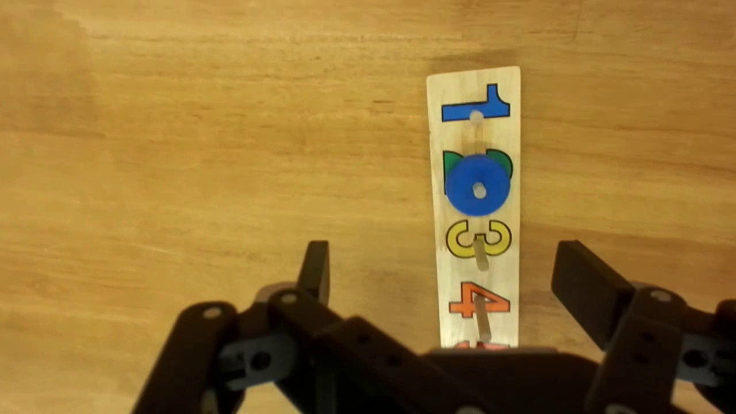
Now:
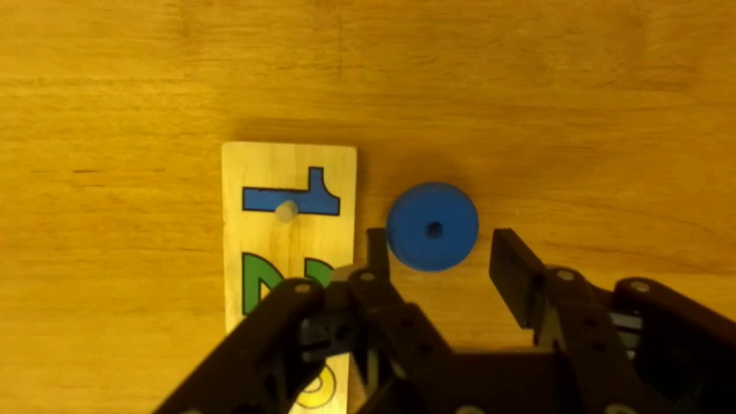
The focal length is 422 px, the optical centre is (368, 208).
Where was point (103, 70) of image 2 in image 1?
[405, 31]
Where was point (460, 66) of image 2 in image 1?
[665, 33]
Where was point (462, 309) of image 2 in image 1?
[633, 211]
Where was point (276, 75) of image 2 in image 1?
[528, 37]
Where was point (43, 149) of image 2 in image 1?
[355, 85]
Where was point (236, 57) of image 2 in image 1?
[501, 23]
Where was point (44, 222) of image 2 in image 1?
[347, 136]
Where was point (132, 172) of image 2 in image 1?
[413, 103]
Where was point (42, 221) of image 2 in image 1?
[346, 134]
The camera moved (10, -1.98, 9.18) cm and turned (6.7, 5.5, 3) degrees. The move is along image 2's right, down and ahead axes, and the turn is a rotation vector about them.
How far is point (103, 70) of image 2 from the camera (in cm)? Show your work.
Same point in image 1: (405, 31)
Lens distortion: small
Corrected for the turn = (405, 31) rotated by (-6.7, -5.5, -3) degrees = (356, 86)
Disparity in x = 356 − 103 = 253 px
Pixels from centre = 356 − 368 = -12 px
Depth = (focal length × move right − pixels from centre × move ahead) ÷ disparity = (422 × 10 − (-12) × 9.18) ÷ 253 = (4220 − (-110.16)) ÷ 253 = 4330.16 ÷ 253 = 17.1 cm
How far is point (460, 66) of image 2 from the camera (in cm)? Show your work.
Same point in image 1: (665, 33)
Lens distortion: small
Corrected for the turn = (665, 33) rotated by (-6.7, -5.5, -3) degrees = (591, 84)
Disparity in x = 591 − 460 = 131 px
Pixels from centre = 591 − 368 = 223 px
Depth = (focal length × move right − pixels from centre × move ahead) ÷ disparity = (422 × 10 − 223 × 9.18) ÷ 131 = (4220 − 2047.14) ÷ 131 = 2172.86 ÷ 131 = 16.6 cm
